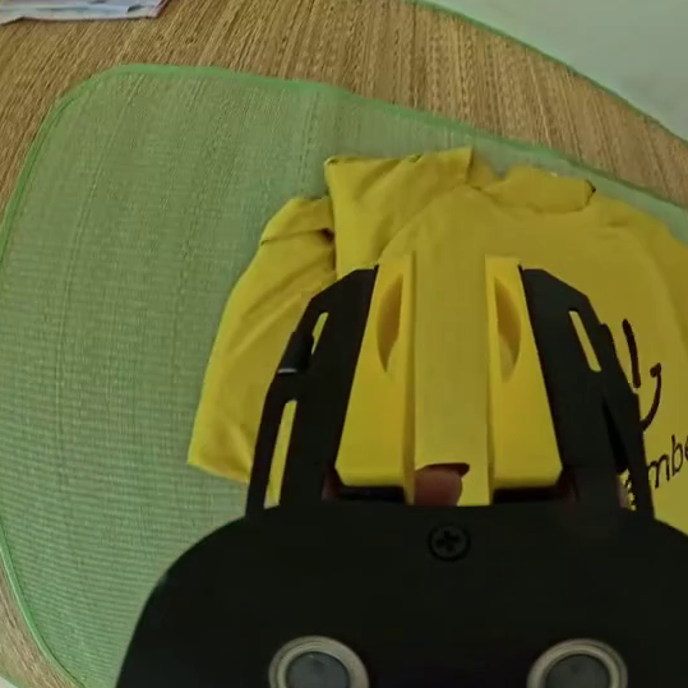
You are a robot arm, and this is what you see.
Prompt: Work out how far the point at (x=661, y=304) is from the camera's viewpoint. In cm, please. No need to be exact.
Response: 50

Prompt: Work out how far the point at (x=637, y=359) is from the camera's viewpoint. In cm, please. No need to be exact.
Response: 46

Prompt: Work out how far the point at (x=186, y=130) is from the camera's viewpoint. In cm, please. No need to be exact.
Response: 38

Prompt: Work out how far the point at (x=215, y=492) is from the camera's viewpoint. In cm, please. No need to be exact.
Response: 36

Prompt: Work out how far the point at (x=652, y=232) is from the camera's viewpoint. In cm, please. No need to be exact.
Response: 52

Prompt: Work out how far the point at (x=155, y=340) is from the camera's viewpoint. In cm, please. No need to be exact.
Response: 36

